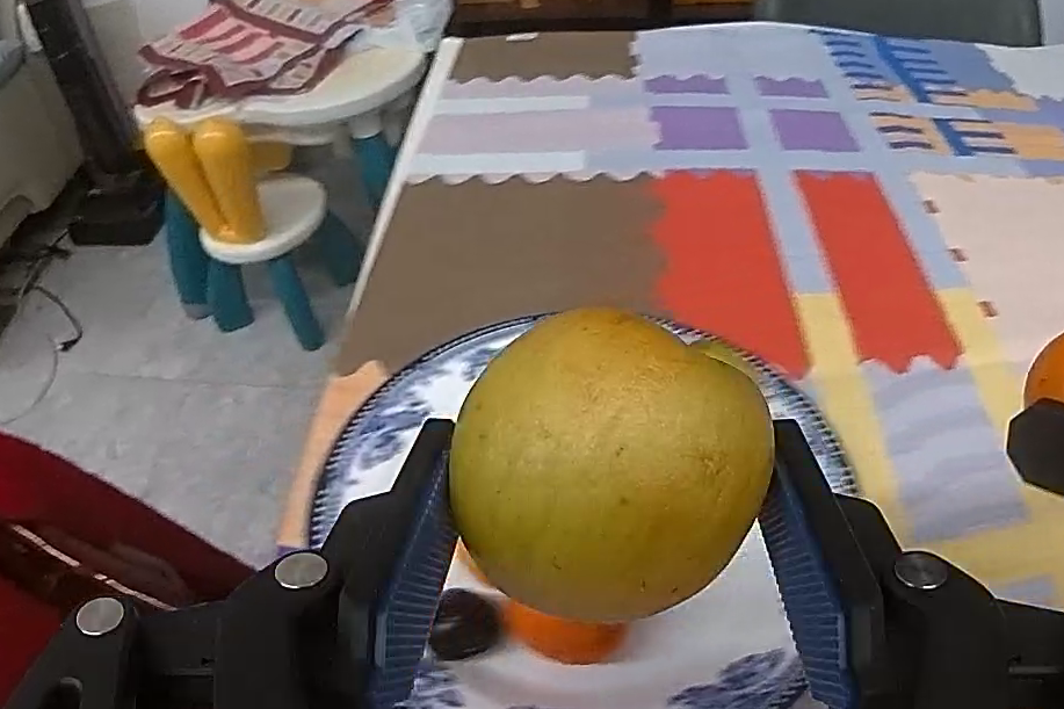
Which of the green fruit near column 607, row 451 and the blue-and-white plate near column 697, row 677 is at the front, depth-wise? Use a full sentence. The nearer to the camera, of the green fruit near column 607, row 451 and the blue-and-white plate near column 697, row 677, is the green fruit.
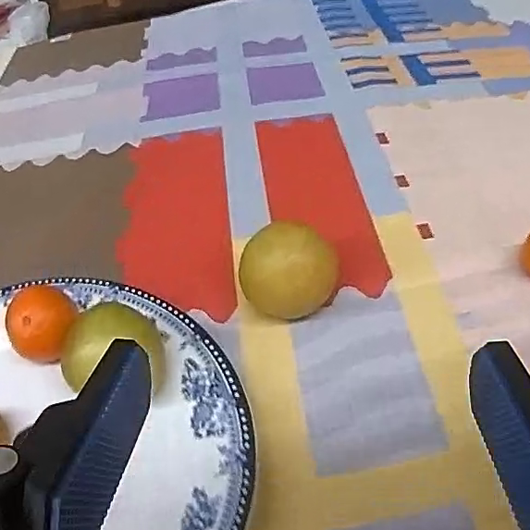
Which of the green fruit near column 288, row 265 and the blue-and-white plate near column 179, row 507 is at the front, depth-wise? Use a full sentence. The nearer to the camera, of the green fruit near column 288, row 265 and the blue-and-white plate near column 179, row 507, is the blue-and-white plate.
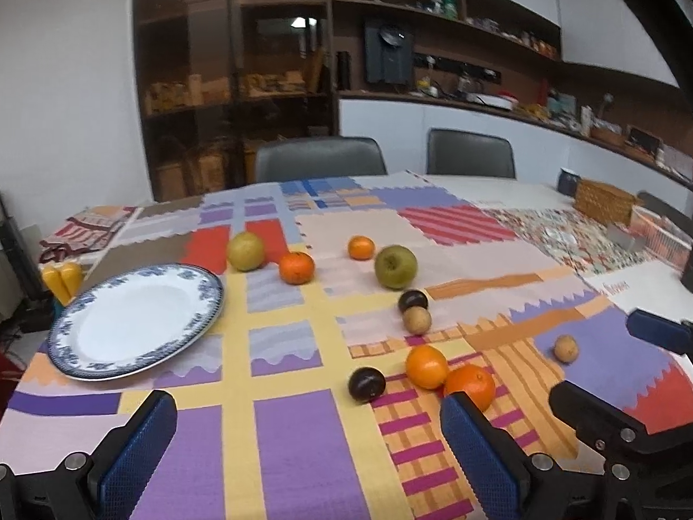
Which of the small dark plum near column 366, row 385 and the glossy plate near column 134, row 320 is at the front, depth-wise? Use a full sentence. The nearer to the camera, of the small dark plum near column 366, row 385 and the glossy plate near column 134, row 320, is the small dark plum.
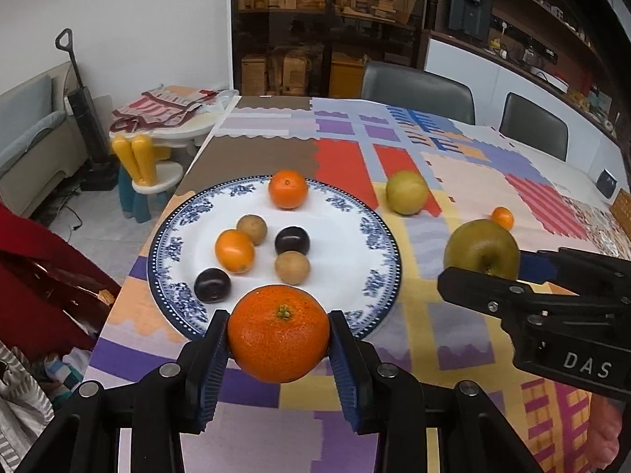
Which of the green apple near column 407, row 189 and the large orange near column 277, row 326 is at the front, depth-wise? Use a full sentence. The nearer to the camera, of the green apple near column 407, row 189 and the large orange near column 277, row 326, is the large orange.
